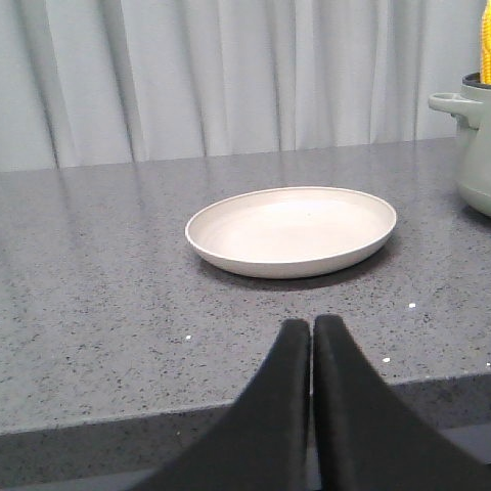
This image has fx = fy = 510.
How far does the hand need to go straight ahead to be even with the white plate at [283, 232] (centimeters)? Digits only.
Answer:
36.7
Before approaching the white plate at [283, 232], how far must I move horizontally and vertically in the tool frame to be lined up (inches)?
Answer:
0.8 to the left and 4.8 down
